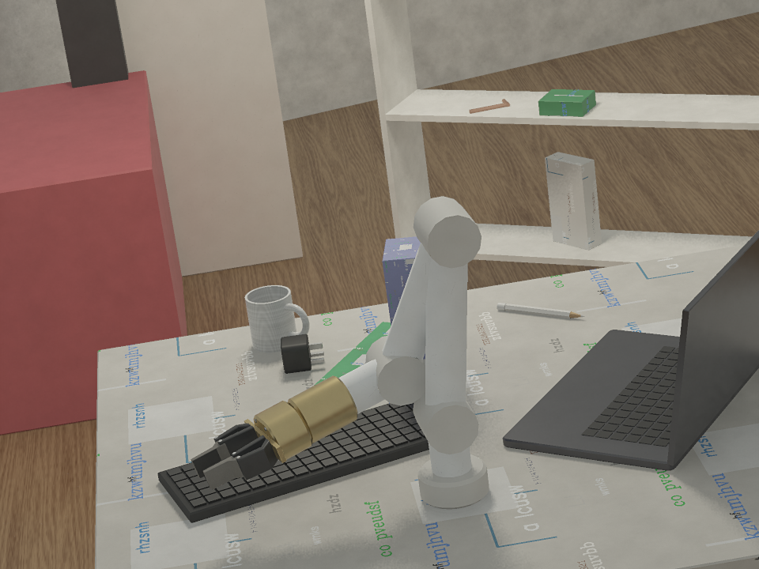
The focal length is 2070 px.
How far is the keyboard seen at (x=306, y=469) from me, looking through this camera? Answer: Approximately 2.53 m.
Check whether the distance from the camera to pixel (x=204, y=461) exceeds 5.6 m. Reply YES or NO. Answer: NO.
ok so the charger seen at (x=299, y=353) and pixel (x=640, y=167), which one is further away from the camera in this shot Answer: Pixel (x=640, y=167).
